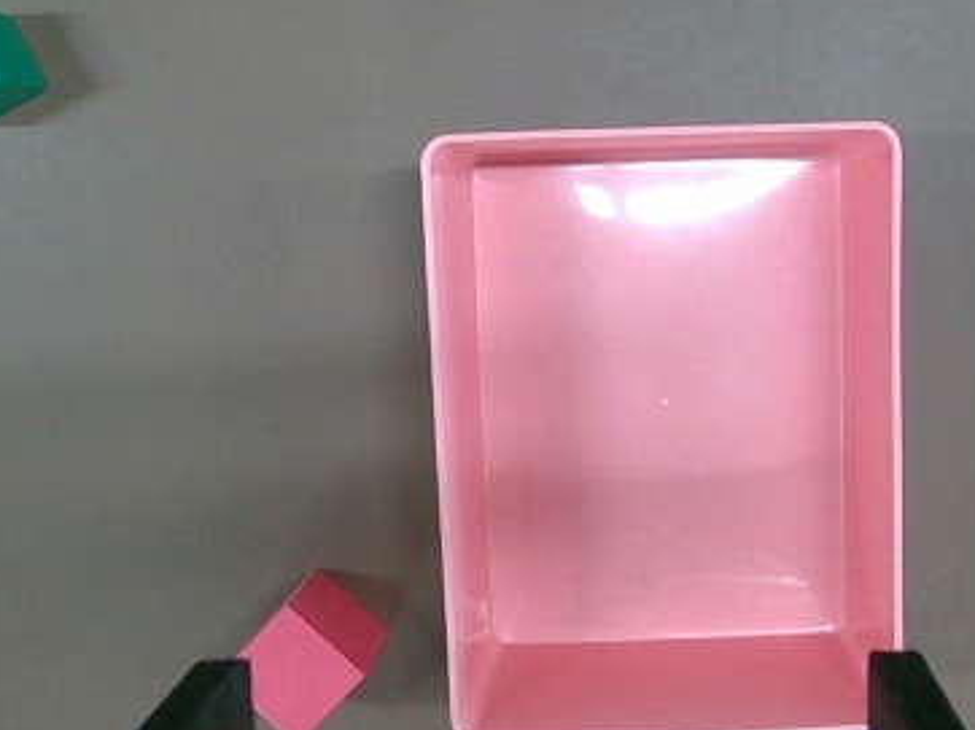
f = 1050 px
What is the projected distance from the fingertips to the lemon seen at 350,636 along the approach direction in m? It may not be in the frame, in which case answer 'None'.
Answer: None
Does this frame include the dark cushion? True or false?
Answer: False
